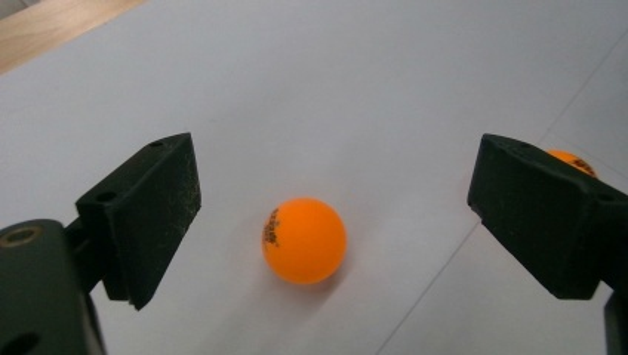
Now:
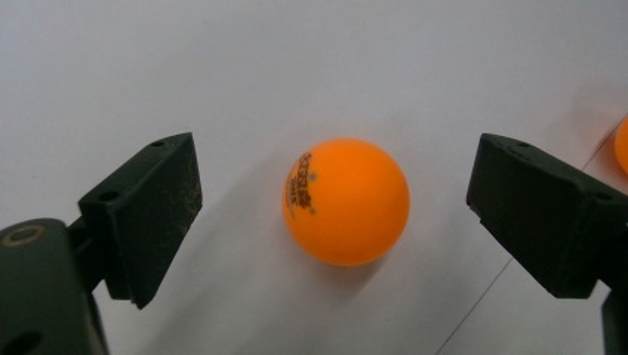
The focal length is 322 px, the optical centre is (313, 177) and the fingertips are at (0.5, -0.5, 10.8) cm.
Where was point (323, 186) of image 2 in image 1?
[285, 228]
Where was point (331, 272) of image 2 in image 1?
[299, 294]
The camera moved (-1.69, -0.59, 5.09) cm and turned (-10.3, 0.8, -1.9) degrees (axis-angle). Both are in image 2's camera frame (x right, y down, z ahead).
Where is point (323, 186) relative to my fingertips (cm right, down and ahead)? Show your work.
Match in image 1: (285, 228)
Lens distortion: small
Without the rotation = (285, 228) rotated by (10.3, -0.8, 1.9) degrees = (280, 169)
Parallax in x = 280 - 323 = -43 px
Pixels from centre = 280 - 313 = -33 px
Depth = (focal length · move right - pixels from centre · move ahead) / parallax = (322 · (-1.69) - (-33) · 5.09) / (-43) = (-544.18 - (-167.97)) / (-43) = -376.21 / (-43) = 8.7 cm
Right of the camera = (x - centre x) · depth / focal length = (323 - 313) · 8.7 / 322 = 0.3 cm
Down from the camera = (y - centre y) · depth / focal length = (186 - 177) · 8.7 / 322 = 0.2 cm
Offset = (right, down, depth) - fingertips = (0.3, 0.2, 8.7) - (0.5, -0.5, 10.8) = (-0.2, 0.7, -2.1) cm
Between the fingers? yes
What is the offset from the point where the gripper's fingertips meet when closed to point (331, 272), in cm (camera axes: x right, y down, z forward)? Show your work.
Match in image 1: (299, 294)
Lens distortion: small
Without the rotation = (299, 294) rotated by (10.3, -0.8, 1.9) degrees = (292, 231)
Parallax in y = 231 - 272 = -41 px
Pixels from centre = 231 - 177 = 54 px
Depth = (focal length · move down - pixels from centre · move ahead) / parallax = (322 · (-0.59) - 54 · 5.09) / (-41) = (-189.98 - 274.86) / (-41) = -464.84 / (-41) = 11.3 cm
Right of the camera = (x - centre x) · depth / focal length = (331 - 313) · 11.3 / 322 = 0.6 cm
Down from the camera = (y - centre y) · depth / focal length = (272 - 177) · 11.3 / 322 = 3.3 cm
Offset = (right, down, depth) - fingertips = (0.6, 3.3, 11.3) - (0.5, -0.5, 10.8) = (0.1, 3.8, 0.5) cm
Between the fingers? no
